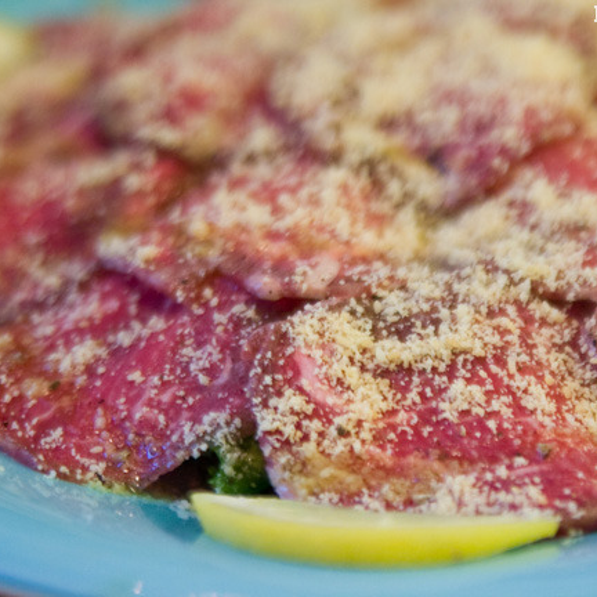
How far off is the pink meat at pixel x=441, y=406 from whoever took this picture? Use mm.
~233 millimetres

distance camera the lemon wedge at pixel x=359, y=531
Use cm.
~21 centimetres

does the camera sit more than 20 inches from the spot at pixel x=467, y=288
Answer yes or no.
no

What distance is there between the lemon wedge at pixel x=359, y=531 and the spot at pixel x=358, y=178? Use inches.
~4 inches

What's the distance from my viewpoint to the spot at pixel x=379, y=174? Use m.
~0.29 metres

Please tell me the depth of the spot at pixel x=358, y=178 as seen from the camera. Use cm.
~29 centimetres

